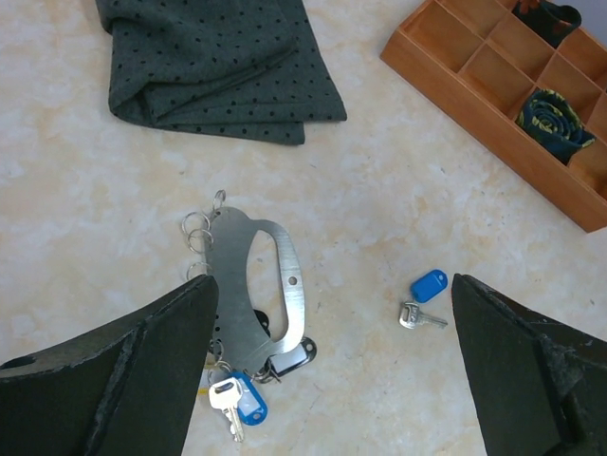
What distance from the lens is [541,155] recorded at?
0.454 meters

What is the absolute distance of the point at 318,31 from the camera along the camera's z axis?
49.2 cm

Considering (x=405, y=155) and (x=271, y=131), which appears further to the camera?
(x=405, y=155)

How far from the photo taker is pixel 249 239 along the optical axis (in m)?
0.383

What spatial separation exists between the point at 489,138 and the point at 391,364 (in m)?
0.297

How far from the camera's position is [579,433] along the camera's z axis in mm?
67

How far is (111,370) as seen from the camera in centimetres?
8.2

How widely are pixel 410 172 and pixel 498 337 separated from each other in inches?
14.59

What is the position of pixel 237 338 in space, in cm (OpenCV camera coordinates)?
(-5.4, 9.2, 34.6)

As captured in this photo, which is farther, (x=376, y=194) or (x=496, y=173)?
(x=496, y=173)

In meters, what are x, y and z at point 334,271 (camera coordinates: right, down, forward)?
(0.030, 0.041, 0.393)

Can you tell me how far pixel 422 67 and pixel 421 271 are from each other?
0.241 meters

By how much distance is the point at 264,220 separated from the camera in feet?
1.287

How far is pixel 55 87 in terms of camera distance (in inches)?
15.36

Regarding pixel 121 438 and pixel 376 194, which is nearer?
pixel 121 438

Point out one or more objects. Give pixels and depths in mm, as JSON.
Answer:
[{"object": "dark tag", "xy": [291, 359], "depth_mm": 354}, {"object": "blue-headed key", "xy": [236, 401], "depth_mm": 330}]

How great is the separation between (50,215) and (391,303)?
12.15 inches

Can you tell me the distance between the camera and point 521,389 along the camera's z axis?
3.49 inches
